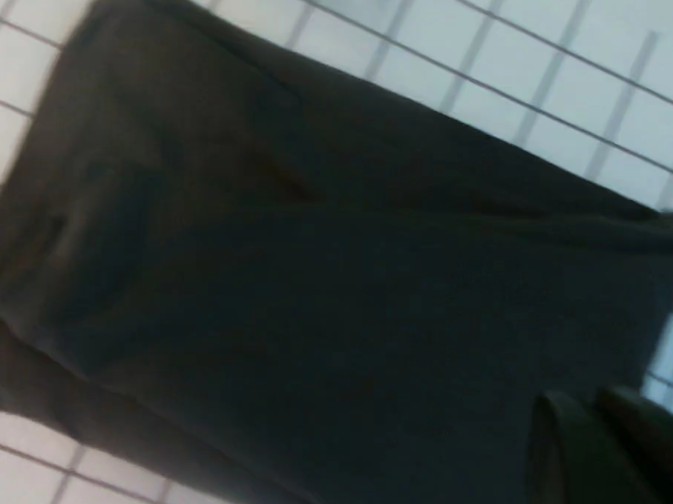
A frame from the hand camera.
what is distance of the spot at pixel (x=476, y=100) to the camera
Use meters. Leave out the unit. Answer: 0.37
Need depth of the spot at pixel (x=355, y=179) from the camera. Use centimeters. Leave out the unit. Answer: 35
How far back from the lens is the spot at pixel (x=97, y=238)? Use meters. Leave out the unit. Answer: 0.32
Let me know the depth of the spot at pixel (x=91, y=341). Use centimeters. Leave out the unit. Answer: 31
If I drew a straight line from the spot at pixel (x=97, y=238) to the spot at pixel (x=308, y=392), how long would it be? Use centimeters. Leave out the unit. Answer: 13
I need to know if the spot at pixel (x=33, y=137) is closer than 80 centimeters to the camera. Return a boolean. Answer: True
